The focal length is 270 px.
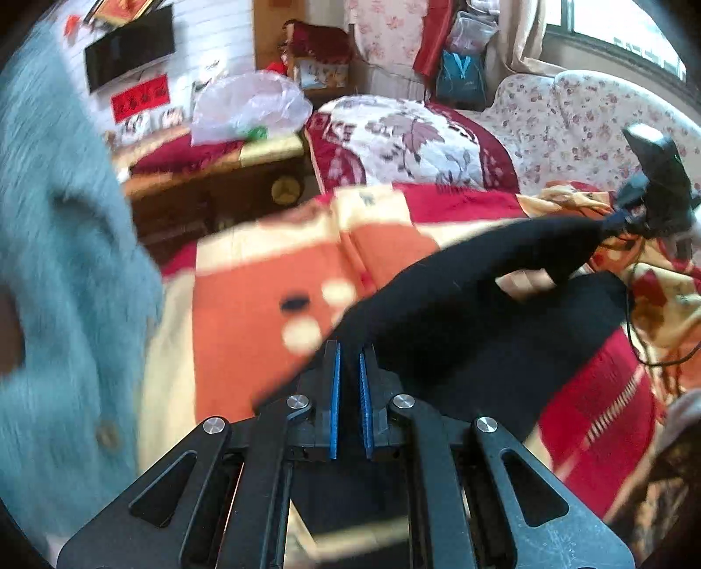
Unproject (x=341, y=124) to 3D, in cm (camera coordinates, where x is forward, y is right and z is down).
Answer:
(55.1, -1.2, -37.9)

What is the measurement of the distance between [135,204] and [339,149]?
1.878ft

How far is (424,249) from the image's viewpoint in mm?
316

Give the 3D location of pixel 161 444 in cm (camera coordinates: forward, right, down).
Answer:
(15.6, -15.5, 13.3)

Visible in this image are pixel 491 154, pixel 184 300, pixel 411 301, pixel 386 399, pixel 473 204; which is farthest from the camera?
pixel 491 154

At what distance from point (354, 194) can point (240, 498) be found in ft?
1.38

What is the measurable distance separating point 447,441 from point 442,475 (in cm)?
1.2

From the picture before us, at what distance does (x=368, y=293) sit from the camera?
279 millimetres

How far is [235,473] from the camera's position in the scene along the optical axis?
0.197ft

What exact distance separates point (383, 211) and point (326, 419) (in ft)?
1.11

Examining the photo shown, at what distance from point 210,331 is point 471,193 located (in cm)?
47.2

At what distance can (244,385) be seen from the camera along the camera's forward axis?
21.4 centimetres

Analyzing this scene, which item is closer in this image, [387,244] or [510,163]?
[387,244]

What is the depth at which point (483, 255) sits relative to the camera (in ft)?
0.62

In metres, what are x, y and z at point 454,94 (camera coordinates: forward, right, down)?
(0.908, 0.475, -0.850)

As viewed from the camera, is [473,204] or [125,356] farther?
[473,204]

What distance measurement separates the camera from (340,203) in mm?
385

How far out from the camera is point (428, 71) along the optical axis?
790mm

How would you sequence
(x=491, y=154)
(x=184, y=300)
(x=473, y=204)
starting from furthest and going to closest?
(x=491, y=154) > (x=473, y=204) > (x=184, y=300)

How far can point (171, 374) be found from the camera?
20.7cm

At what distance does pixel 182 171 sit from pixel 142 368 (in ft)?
1.83

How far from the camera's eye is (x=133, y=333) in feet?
0.61

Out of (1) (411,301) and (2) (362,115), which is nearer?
(1) (411,301)
